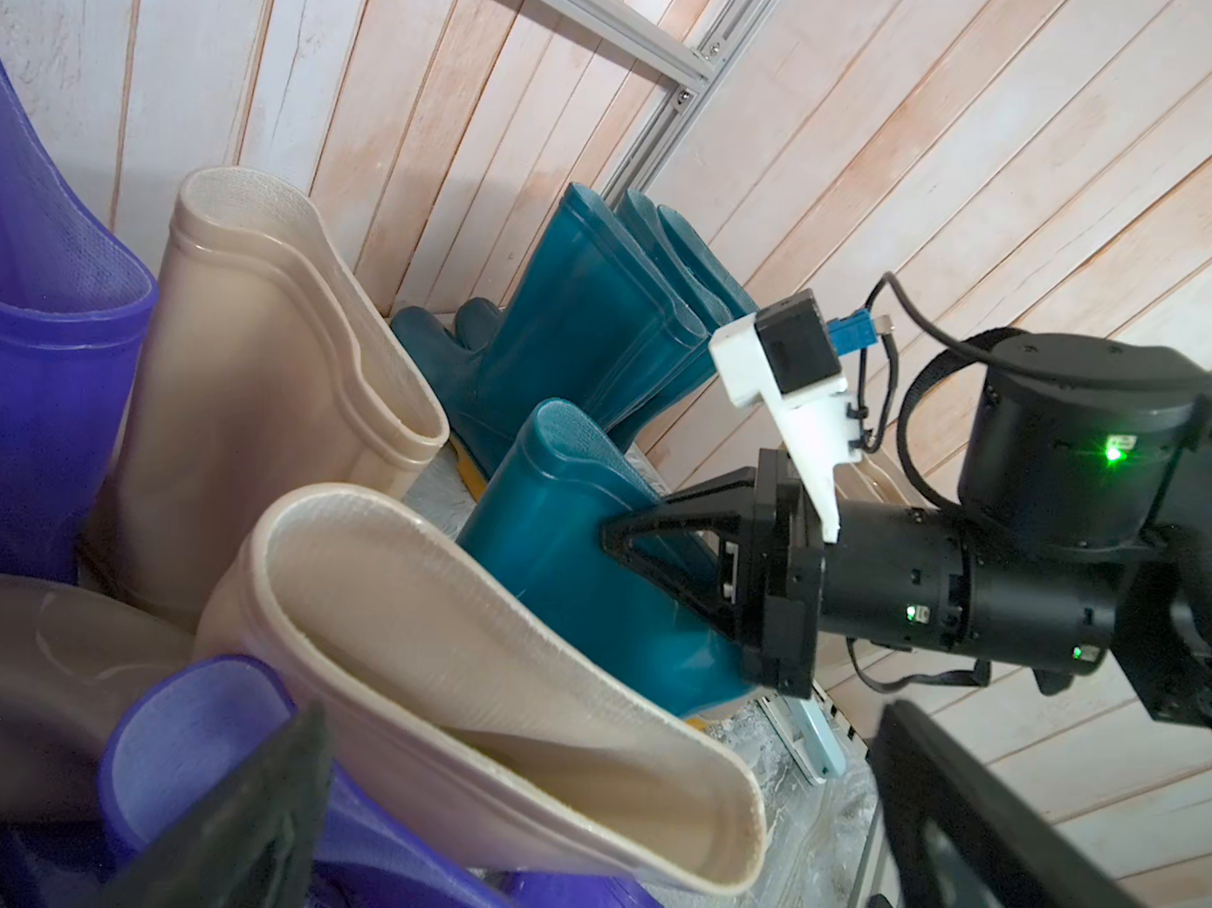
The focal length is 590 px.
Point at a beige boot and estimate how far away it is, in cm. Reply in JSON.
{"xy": [283, 397], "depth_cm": 26.6}
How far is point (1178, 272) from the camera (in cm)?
53.5
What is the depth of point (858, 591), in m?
0.235
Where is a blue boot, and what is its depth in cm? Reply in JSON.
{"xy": [562, 484], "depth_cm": 26.2}
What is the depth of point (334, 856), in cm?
13.4
